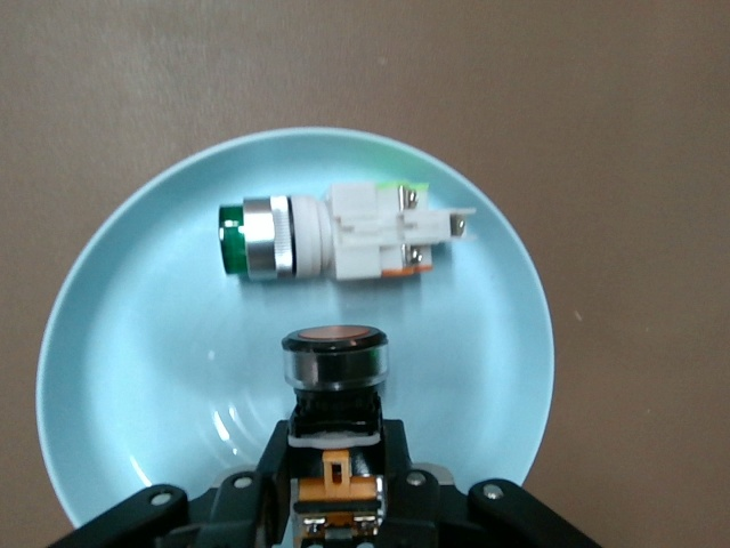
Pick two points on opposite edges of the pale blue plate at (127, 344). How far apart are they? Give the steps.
True size ≈ 17.6 cm
Edge pixels: (44, 339), (543, 294)
Size in the image = √((543 - 44)² + (339 - 294)²) = 501 px
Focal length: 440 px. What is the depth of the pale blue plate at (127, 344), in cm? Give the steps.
Depth = focal length × true size / size in the image = 440 × 17.6 / 501 = 15.5 cm
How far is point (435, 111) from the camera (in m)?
0.178
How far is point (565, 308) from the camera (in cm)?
20.0
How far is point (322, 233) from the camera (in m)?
0.143
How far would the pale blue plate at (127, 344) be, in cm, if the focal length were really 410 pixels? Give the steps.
Depth = focal length × true size / size in the image = 410 × 17.6 / 501 = 14.4 cm
